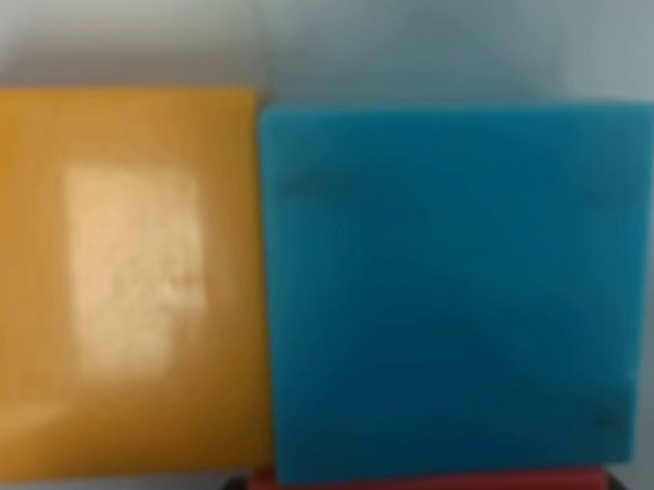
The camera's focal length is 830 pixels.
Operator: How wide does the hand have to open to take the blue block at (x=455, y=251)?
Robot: That'd be about 0.041 meters.
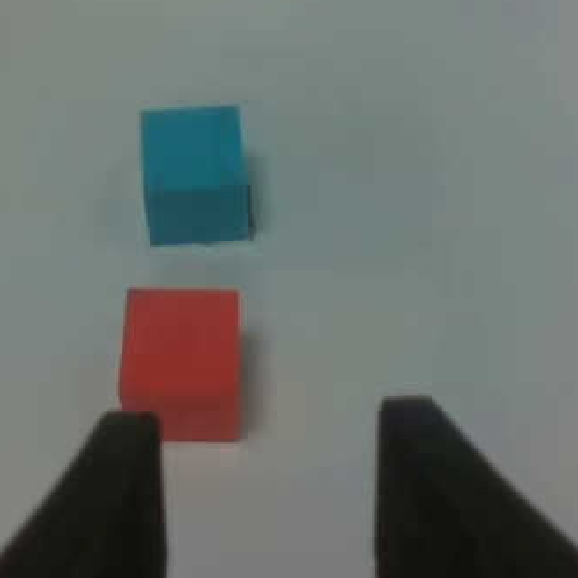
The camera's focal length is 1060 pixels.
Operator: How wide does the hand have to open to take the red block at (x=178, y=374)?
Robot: That'd be about 0.040 meters.
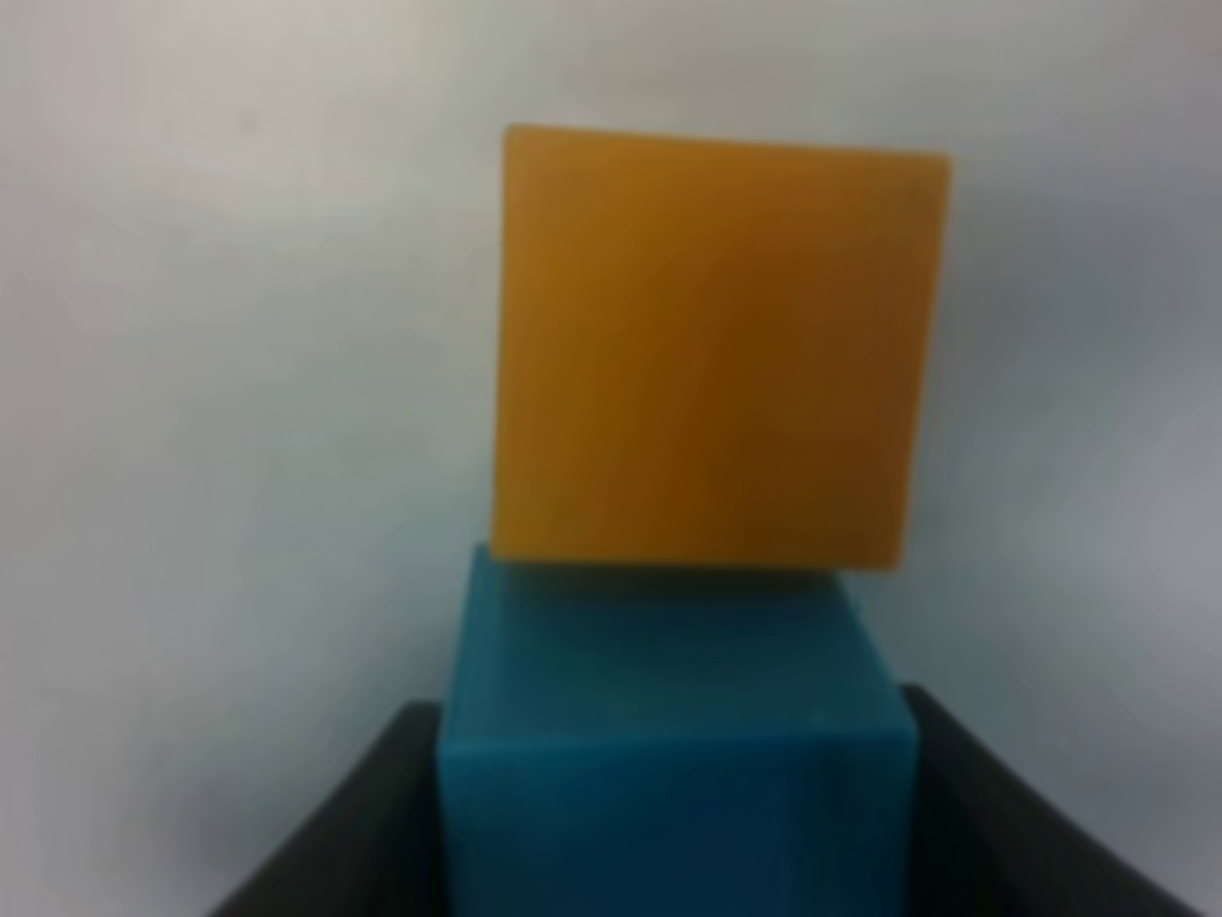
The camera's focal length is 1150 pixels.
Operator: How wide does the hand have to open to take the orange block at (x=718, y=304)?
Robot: That'd be about 0.042 meters.
